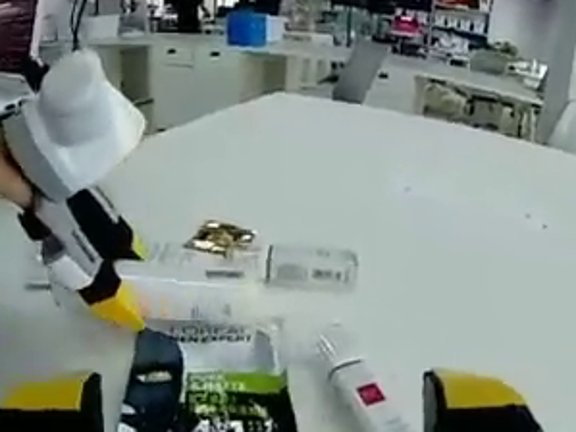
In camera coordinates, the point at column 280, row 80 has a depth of 310.2 centimetres.
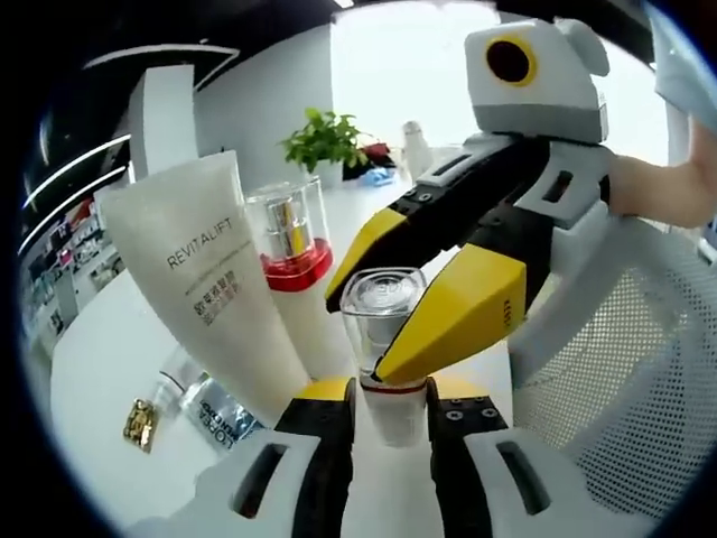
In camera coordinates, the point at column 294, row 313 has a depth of 10.8 centimetres.
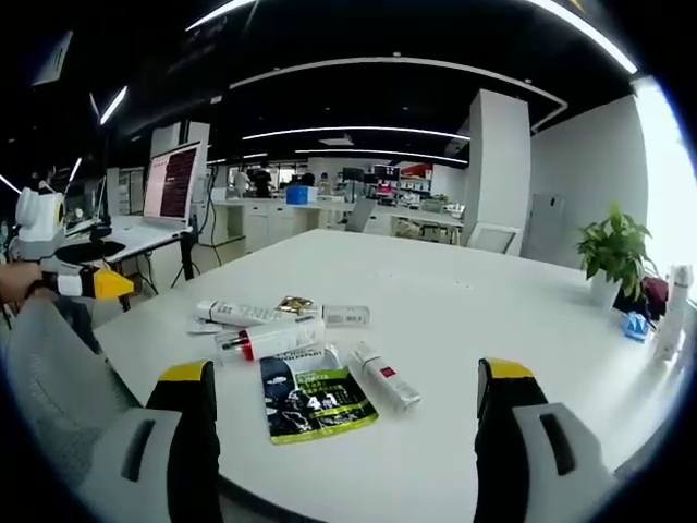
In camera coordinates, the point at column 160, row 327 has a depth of 30.7 centimetres.
